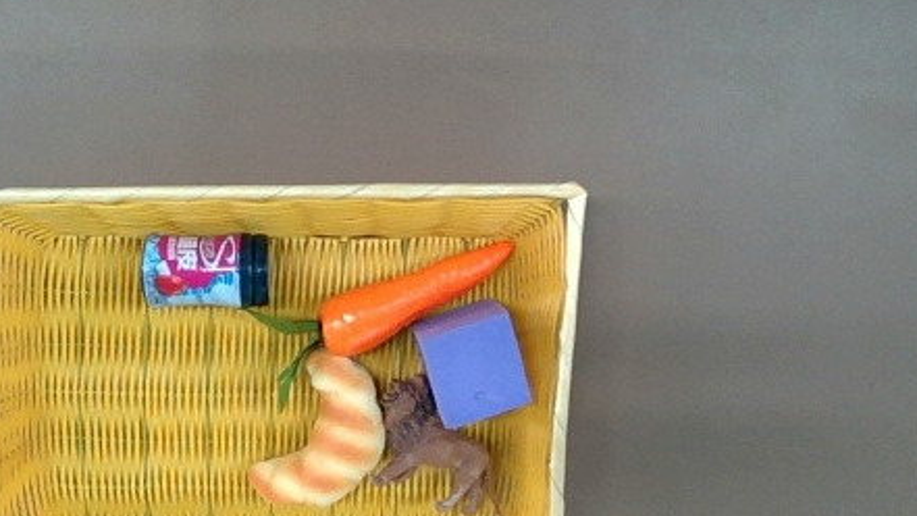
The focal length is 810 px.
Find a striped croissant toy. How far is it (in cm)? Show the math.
Location: (346, 444)
Edges: (295, 502), (364, 369)
Size in pixels = √((364 - 295)² + (502 - 369)²) = 150 px
True size ≈ 10.2 cm
Depth = focal length · true size / size in pixels = 810 · 10.2 / 150 = 55.1 cm
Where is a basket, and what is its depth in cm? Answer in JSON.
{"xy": [119, 415], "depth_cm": 56.5}
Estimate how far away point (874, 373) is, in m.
0.59
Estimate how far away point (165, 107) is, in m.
0.54
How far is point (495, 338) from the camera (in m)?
0.51
